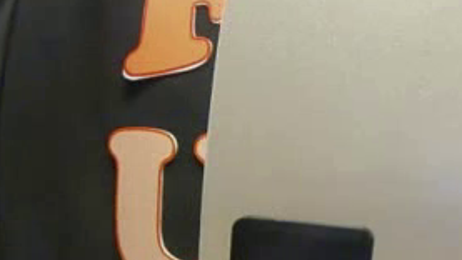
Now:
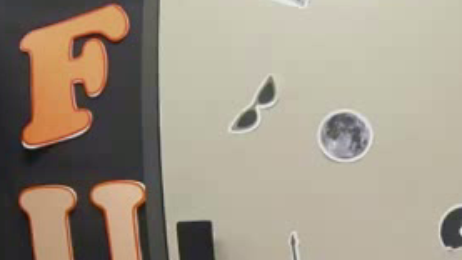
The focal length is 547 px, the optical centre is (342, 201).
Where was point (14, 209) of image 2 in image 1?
[101, 152]
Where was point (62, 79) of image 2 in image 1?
[183, 0]
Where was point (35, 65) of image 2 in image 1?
out of view
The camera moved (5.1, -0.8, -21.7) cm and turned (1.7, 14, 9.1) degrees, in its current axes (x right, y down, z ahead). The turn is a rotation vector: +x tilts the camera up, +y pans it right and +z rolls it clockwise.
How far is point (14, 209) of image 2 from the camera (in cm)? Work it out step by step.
In image 1: (101, 152)
Lens distortion: too large to triangulate
Depth by eye ≈ 89.5 cm
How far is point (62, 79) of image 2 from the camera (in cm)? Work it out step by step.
In image 1: (183, 0)
Lens distortion: too large to triangulate
Depth by eye ≈ 88.4 cm
